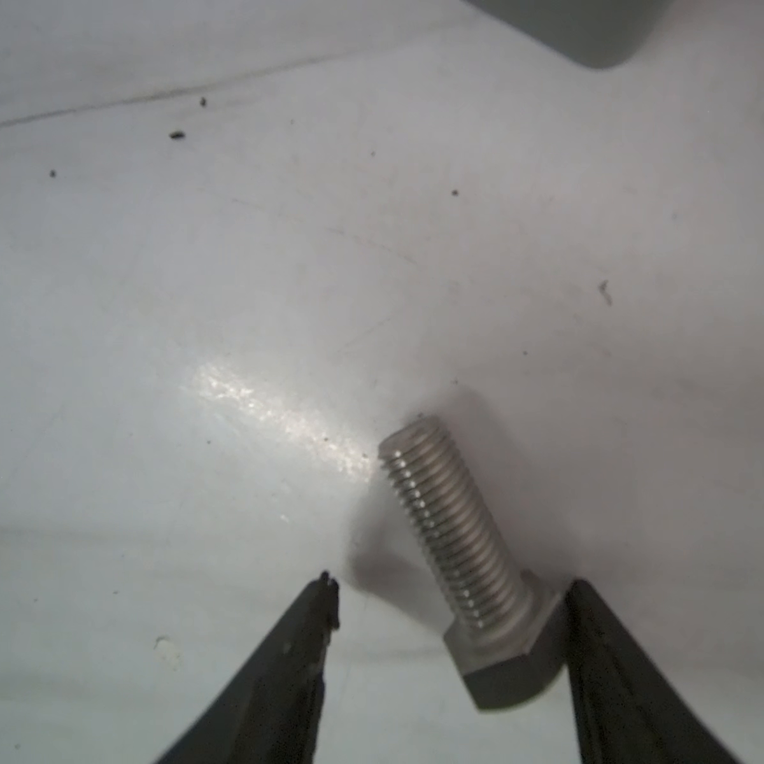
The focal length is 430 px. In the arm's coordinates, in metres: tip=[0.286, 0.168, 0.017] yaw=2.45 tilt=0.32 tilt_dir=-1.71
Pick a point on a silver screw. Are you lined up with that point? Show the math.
Silver screw: pixel (507, 632)
Where the gripper would land: (445, 579)
Offset right in the picture ≈ 0.015 m
Offset up in the picture ≈ 0.007 m, ignoring height (the point only appears below the landing spot because of the viewpoint)
Picture right, in the arm's axes = (cos(yaw), sin(yaw)) = (cos(2.45), sin(2.45)) = (-0.770, 0.638)
Picture up, in the arm's axes = (-sin(yaw), cos(yaw)) = (-0.638, -0.770)
Move = offset right × picture right + offset up × picture up = 0.015 × (-0.770, 0.638) + 0.007 × (-0.638, -0.770) = (-0.016, 0.004) m
New position = tip + move = (0.286, 0.168) + (-0.016, 0.004) = (0.270, 0.172) m
Length of the move = √((-0.016)² + 0.004²) = 0.016 m
Lined up (within 0.02 m)? 0.016 < 0.02, so yes
